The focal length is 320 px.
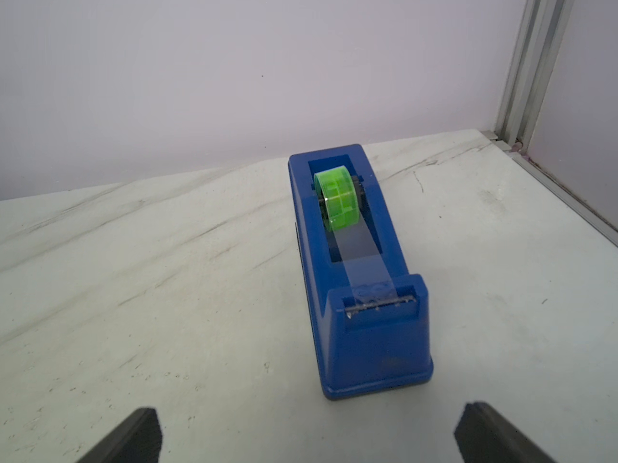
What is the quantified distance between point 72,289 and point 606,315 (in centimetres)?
38.1

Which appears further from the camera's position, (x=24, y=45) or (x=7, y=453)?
(x=24, y=45)

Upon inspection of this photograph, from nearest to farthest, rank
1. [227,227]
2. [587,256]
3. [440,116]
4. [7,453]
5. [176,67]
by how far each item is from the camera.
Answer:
[7,453] → [587,256] → [227,227] → [176,67] → [440,116]

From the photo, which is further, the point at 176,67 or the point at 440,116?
the point at 440,116

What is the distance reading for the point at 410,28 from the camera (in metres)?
0.350

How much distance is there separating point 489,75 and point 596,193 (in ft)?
0.548

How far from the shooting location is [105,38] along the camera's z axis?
33.4cm

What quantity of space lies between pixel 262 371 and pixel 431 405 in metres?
0.096

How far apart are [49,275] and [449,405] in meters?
0.321

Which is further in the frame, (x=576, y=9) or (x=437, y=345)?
(x=576, y=9)

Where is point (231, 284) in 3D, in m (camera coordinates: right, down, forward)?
(-0.060, 0.039, 0.249)

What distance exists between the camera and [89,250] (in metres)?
0.298

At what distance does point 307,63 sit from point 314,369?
0.302 meters

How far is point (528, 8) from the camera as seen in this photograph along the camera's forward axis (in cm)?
34.6

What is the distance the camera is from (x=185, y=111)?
1.241 ft

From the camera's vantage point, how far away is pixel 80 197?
0.375 meters

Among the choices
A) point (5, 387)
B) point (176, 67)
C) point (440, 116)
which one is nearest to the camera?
point (5, 387)

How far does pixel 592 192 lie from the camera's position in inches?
12.64

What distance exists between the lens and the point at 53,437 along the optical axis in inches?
6.85

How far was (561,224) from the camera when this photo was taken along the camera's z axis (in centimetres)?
26.0

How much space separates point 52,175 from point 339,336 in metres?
0.437

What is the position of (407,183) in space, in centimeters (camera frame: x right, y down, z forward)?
(9.9, -4.5, 32.9)

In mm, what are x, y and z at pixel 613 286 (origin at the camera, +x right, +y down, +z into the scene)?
(200, 34, 212)
